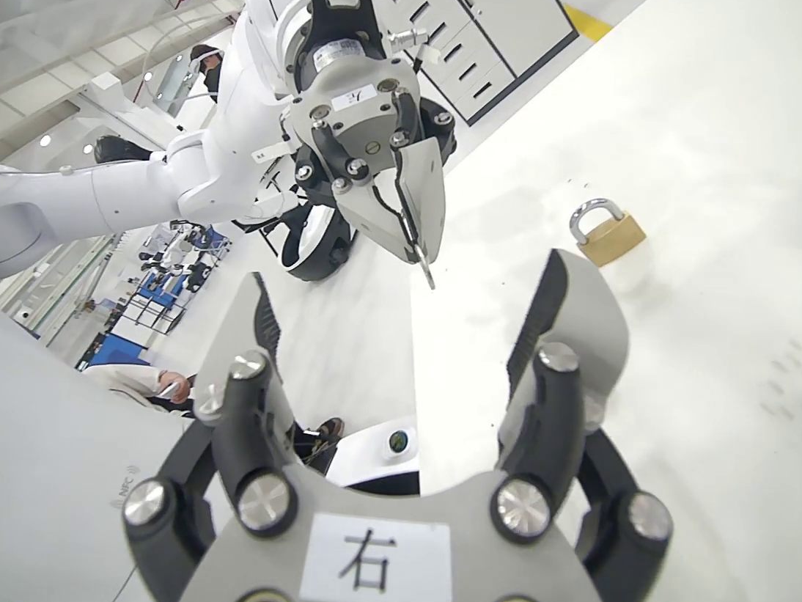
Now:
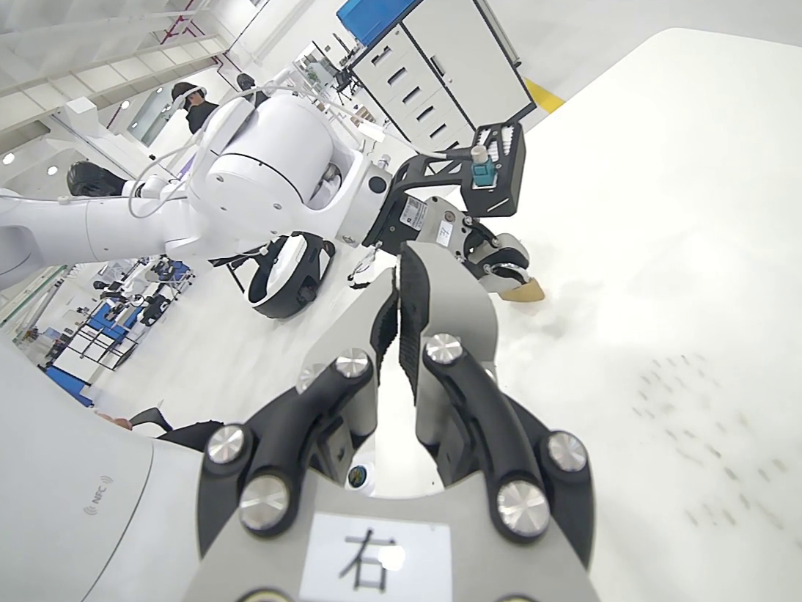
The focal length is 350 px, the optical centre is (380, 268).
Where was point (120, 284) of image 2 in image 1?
[162, 254]
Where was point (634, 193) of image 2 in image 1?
[745, 113]
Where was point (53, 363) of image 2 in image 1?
[111, 330]
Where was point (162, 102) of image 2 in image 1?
[183, 70]
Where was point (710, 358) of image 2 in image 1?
out of view
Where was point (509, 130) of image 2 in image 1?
moved
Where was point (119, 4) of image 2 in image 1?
out of view
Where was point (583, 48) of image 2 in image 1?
out of view
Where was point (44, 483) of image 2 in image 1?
[65, 477]
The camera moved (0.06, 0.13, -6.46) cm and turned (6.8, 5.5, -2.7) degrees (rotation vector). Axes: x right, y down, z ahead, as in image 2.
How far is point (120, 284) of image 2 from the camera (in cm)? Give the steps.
Match in image 1: (162, 254)
Lens distortion: too large to triangulate
Depth by eye ≈ 457.4 cm
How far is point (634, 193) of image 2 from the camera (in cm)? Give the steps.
Match in image 1: (745, 113)
Lens distortion: too large to triangulate
Depth by eye ≈ 35.2 cm
